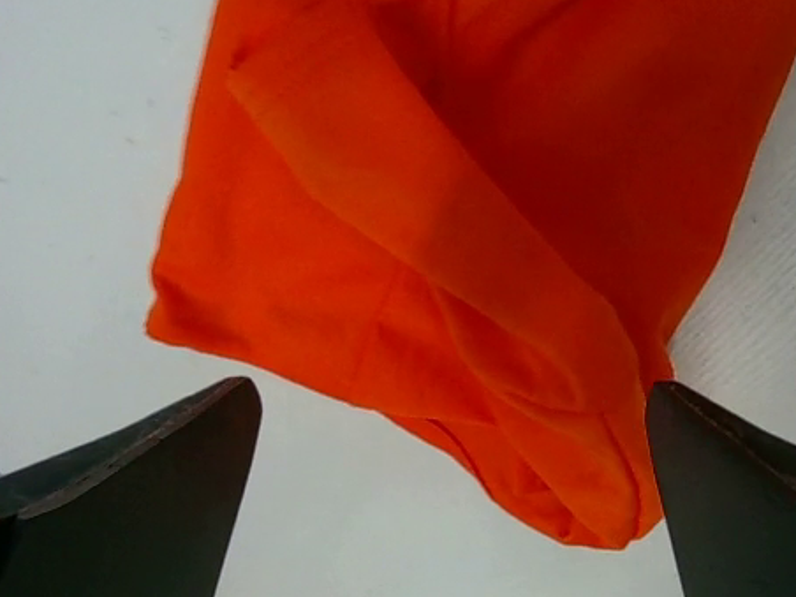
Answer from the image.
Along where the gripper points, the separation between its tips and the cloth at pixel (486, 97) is 10.8 cm.
